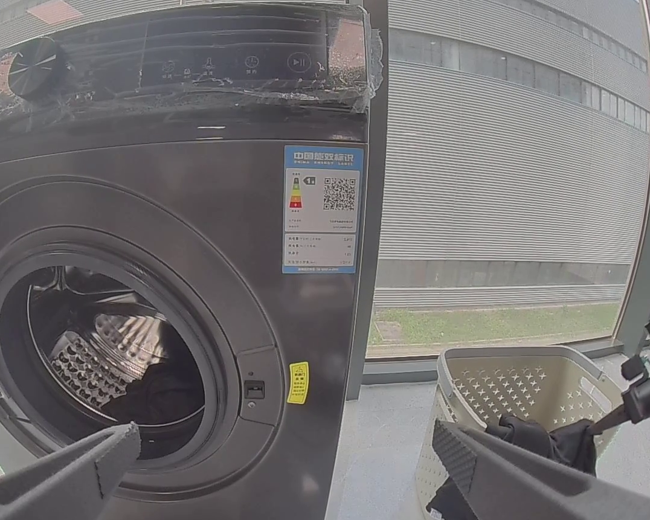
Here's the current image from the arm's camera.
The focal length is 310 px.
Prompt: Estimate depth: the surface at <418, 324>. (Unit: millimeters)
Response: roughly 1093 mm

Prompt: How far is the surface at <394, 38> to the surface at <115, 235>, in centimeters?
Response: roughly 92.5 cm

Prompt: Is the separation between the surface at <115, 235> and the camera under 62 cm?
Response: yes

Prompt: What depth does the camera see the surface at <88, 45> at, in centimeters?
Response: roughly 19.5 cm

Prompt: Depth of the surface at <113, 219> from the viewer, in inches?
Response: roughly 9.7 in

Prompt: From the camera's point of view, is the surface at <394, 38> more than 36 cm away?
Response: yes

